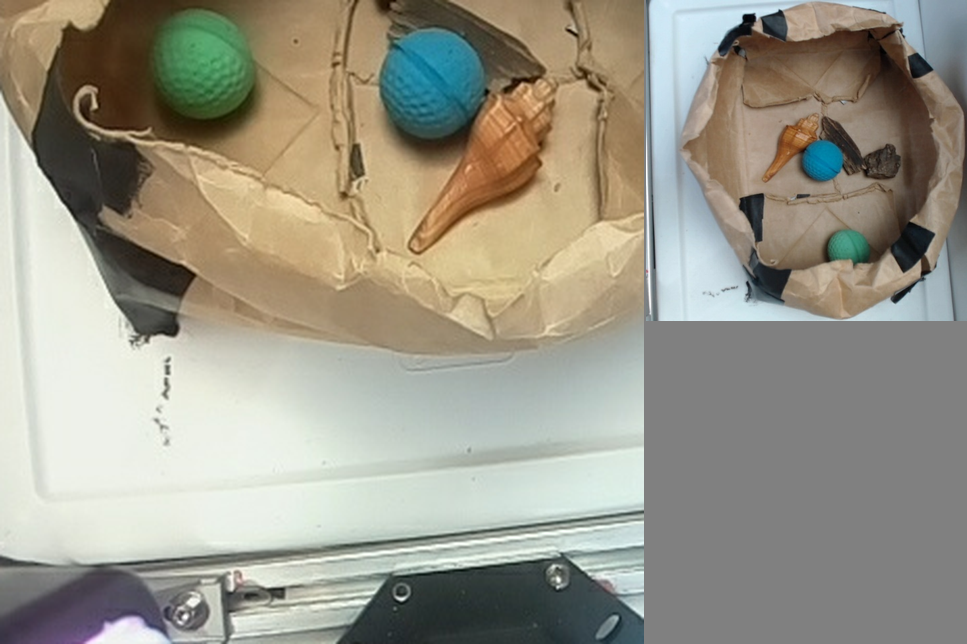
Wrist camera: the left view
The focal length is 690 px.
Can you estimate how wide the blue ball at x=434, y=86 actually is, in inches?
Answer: 1.6in.
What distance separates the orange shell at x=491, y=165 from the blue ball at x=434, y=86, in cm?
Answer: 3.8cm.
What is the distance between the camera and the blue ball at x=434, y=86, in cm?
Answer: 25.1cm.
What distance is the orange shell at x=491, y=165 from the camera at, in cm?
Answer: 26.9cm.
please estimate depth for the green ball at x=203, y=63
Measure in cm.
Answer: 25.3cm.
